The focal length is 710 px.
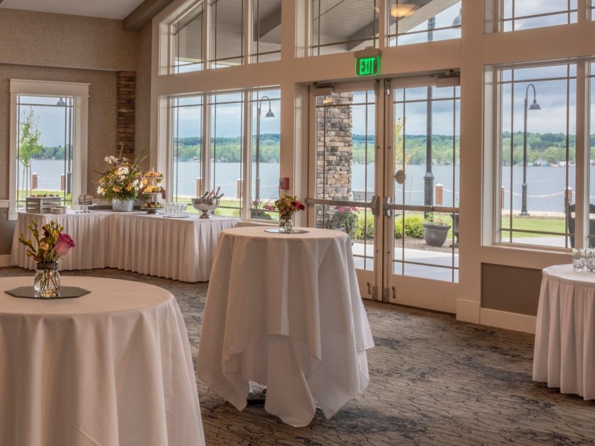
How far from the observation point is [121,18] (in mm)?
10495

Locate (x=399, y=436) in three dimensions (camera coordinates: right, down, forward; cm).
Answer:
(53, 112, 372)

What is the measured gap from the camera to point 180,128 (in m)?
10.2

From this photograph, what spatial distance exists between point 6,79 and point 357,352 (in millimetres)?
7643

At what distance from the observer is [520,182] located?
6.38 meters

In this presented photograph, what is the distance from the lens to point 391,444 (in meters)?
3.61

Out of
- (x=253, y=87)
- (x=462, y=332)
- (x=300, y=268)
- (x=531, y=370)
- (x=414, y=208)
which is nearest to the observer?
(x=300, y=268)

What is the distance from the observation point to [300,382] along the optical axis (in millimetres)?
3916

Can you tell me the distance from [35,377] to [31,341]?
0.40 ft

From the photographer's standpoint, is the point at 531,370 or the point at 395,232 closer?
the point at 531,370

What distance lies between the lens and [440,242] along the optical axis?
7092 millimetres

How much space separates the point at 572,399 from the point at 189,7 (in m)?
7.65

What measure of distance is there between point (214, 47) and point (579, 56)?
17.1 ft

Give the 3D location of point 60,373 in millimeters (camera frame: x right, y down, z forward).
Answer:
(-811, 516, 2447)

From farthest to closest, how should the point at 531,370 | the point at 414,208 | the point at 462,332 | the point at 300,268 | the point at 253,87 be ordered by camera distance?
the point at 253,87 → the point at 414,208 → the point at 462,332 → the point at 531,370 → the point at 300,268

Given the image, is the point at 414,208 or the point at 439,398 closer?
the point at 439,398

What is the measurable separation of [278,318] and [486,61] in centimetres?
368

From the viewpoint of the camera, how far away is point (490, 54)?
6355 mm

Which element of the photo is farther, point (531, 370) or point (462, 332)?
point (462, 332)

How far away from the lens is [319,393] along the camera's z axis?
400cm

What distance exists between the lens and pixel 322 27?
8131mm

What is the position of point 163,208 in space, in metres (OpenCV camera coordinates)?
(-1.85, -0.20, 9.89)

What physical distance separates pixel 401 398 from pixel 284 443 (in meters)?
1.03
